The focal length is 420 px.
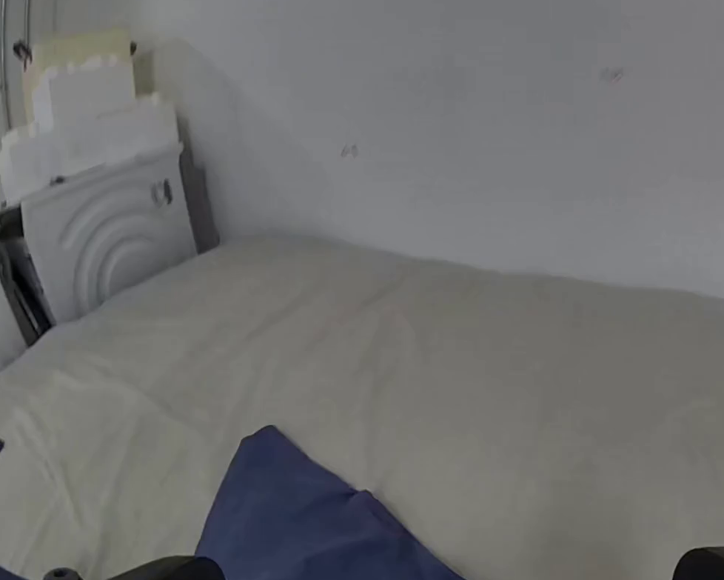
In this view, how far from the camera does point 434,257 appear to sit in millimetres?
1088

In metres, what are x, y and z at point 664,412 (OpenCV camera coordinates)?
(0.390, 0.153, 0.431)

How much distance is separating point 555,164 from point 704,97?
36.2 centimetres

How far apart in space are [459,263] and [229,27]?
1039 millimetres

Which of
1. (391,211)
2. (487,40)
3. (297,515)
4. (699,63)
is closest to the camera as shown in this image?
(297,515)

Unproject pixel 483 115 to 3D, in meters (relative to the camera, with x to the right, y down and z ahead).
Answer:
(0.256, -0.404, 0.883)

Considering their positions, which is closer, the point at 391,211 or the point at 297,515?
the point at 297,515

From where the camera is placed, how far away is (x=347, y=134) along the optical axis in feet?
3.595

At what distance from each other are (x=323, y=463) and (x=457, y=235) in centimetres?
72.5

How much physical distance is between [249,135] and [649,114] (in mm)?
1108

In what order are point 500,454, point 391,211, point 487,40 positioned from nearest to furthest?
point 500,454
point 487,40
point 391,211

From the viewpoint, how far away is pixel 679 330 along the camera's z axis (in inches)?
23.65

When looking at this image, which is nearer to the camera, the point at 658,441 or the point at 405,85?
the point at 658,441

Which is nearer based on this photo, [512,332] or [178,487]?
[178,487]

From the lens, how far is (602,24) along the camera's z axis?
0.666 meters

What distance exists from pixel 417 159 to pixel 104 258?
91.8cm

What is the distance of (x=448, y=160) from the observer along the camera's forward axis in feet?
3.182

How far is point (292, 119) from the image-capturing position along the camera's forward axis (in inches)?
46.12

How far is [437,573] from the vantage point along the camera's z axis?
0.304 m

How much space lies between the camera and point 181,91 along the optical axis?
137.4 cm

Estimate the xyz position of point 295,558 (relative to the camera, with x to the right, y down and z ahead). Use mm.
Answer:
(-74, 243, 339)

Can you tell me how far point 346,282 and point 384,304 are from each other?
14.7cm

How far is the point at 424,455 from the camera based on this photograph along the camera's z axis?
0.445 m
